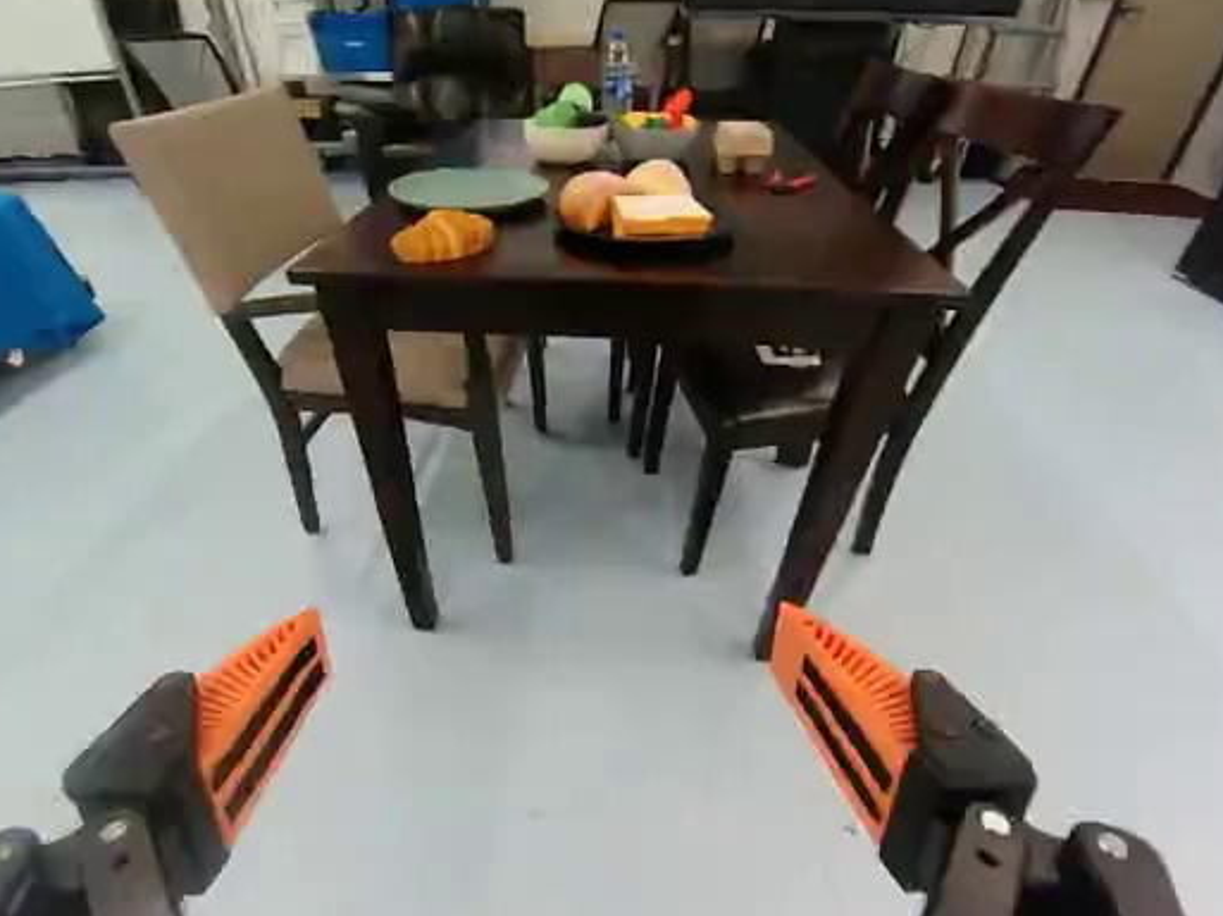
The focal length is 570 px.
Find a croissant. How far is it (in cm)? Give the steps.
Pixel: (442, 234)
Edge pixels: (392, 237), (494, 237)
Apparent size = 494 - 392 = 102 px
Actual size ≈ 12.7 cm
Depth = focal length · actual size / apparent size = 570 · 12.7 / 102 = 71.0 cm
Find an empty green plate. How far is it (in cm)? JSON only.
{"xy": [473, 192], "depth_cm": 90.5}
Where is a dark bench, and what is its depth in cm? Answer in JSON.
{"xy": [575, 289], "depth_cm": 66.8}
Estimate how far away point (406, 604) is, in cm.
112.1
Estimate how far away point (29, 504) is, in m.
1.486
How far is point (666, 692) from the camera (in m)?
1.051
